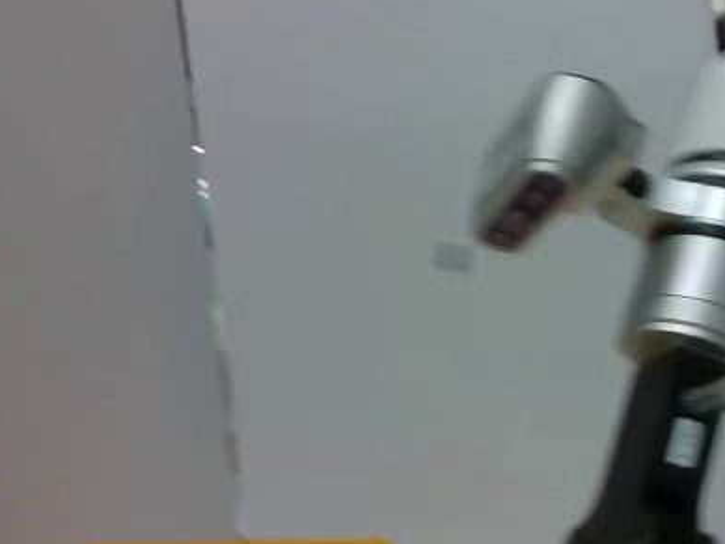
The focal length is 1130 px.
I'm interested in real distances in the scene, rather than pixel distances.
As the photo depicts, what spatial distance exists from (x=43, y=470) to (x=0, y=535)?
0.052 meters

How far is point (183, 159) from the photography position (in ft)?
2.985

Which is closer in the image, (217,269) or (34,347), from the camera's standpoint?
(34,347)

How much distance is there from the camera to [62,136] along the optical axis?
30.20 inches

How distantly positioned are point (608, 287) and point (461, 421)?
0.152 meters

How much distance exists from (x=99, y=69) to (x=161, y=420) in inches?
9.95

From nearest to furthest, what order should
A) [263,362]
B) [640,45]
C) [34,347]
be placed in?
[34,347] → [640,45] → [263,362]

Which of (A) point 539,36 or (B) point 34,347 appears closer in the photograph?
(B) point 34,347

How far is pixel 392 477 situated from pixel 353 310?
5.33 inches

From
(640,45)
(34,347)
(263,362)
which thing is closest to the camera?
(34,347)

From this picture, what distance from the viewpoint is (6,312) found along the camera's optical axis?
692 millimetres

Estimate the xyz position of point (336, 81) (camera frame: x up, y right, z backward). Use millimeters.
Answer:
(148, -20, -892)

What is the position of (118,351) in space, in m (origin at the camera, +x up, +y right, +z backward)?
(-0.055, -0.168, -0.792)

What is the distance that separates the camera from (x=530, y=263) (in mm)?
840

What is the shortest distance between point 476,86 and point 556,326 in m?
0.189

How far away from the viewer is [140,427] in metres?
0.807

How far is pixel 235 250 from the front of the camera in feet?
3.023

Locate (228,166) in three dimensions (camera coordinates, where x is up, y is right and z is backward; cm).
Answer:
(8.4, -10.7, -92.2)

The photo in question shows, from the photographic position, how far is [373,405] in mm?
886

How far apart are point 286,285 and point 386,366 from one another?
0.105m

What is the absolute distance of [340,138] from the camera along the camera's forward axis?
0.891 meters

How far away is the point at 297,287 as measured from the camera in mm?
906
